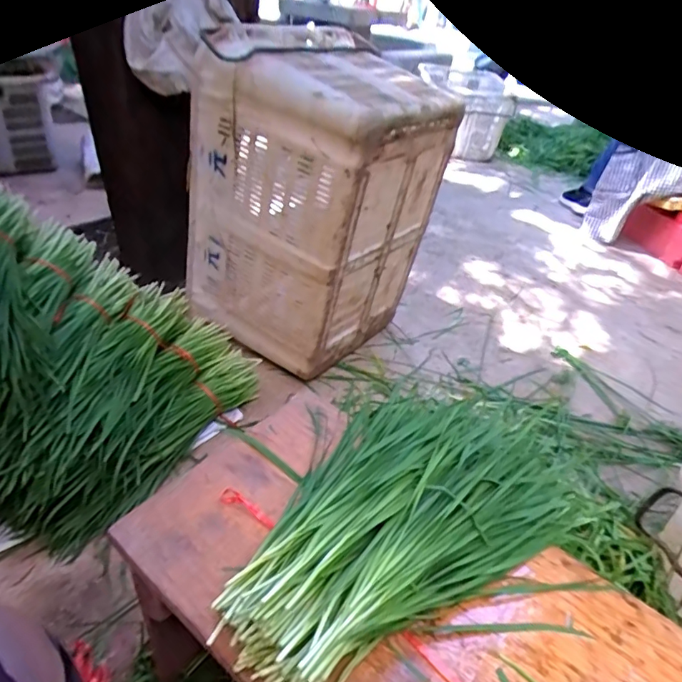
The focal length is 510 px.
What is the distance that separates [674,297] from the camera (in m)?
1.531

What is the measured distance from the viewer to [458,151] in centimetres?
237.4

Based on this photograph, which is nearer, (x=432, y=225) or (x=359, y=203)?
(x=359, y=203)

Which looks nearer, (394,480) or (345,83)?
(394,480)

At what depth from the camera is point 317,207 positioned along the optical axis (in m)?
0.893

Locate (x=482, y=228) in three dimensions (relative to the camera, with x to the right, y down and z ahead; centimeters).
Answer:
(48.9, -39.0, 177.4)

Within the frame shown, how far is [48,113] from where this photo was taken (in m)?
1.929

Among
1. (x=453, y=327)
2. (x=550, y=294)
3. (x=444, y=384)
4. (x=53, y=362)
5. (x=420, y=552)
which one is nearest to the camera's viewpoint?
(x=420, y=552)

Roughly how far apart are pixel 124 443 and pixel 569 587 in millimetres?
669

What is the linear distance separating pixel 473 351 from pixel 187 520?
89.5cm

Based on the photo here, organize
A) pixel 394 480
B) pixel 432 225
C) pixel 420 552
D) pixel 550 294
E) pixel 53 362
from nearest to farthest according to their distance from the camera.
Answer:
pixel 420 552
pixel 394 480
pixel 53 362
pixel 550 294
pixel 432 225

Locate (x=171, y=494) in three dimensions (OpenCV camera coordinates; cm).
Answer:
(-17.7, 16.1, 53.7)

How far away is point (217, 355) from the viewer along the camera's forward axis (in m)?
1.017

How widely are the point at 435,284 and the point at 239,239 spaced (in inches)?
26.31

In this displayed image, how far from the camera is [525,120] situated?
8.253 ft

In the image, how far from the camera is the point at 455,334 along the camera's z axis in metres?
1.319

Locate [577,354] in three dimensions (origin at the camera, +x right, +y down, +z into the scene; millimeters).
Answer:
(598, 33, 1293)

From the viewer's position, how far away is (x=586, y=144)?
2.285m

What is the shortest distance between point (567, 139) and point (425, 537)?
93.31 inches

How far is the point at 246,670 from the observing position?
0.407 m

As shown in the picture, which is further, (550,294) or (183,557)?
(550,294)

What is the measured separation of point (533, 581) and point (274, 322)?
2.311ft

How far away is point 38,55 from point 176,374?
1.866 m
